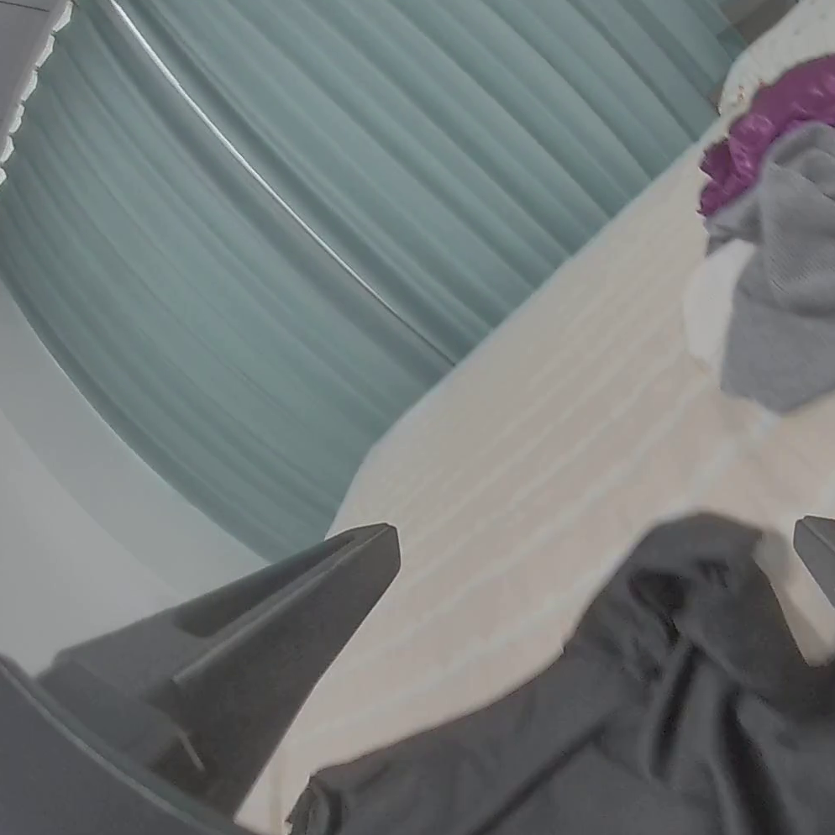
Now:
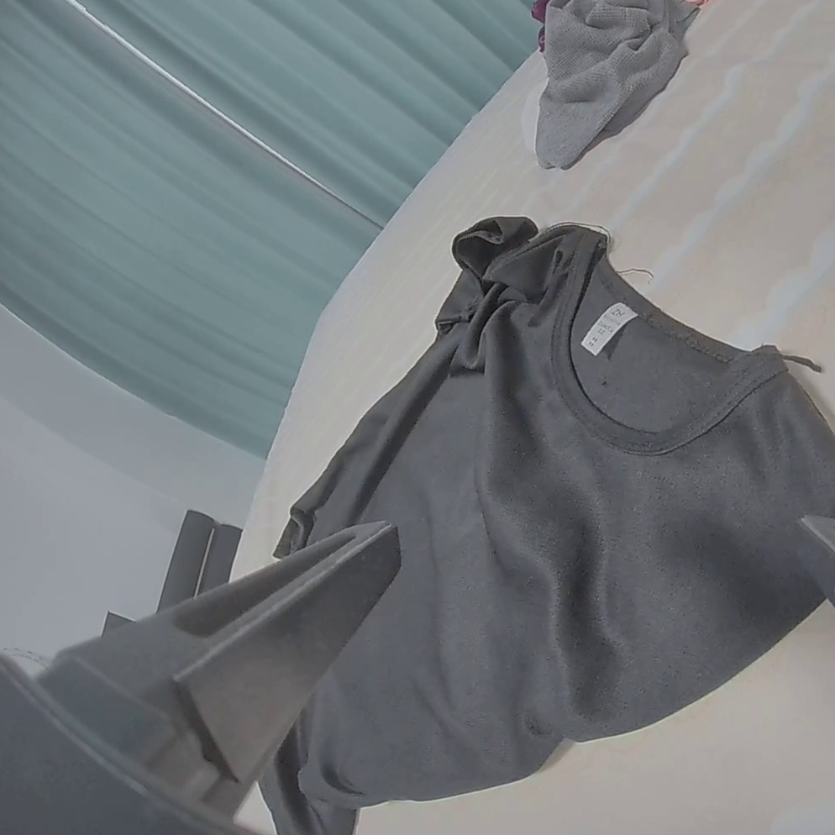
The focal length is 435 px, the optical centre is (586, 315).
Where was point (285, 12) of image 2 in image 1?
[378, 124]
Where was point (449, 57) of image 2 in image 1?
[543, 193]
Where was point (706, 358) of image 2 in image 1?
out of view
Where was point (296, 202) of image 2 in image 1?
[363, 322]
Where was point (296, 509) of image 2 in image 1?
[318, 779]
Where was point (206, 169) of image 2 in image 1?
[275, 270]
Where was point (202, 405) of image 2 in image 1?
[229, 504]
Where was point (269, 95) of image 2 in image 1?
[351, 207]
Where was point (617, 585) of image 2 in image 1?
out of view
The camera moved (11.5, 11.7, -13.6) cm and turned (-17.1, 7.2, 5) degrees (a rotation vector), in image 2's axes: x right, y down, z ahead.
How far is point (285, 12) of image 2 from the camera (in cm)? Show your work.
Match in image 1: (378, 124)
Lens distortion: too large to triangulate
Estimated depth ≈ 109.8 cm
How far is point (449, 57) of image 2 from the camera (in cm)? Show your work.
Match in image 1: (543, 193)
Lens distortion: too large to triangulate
Estimated depth ≈ 135.4 cm
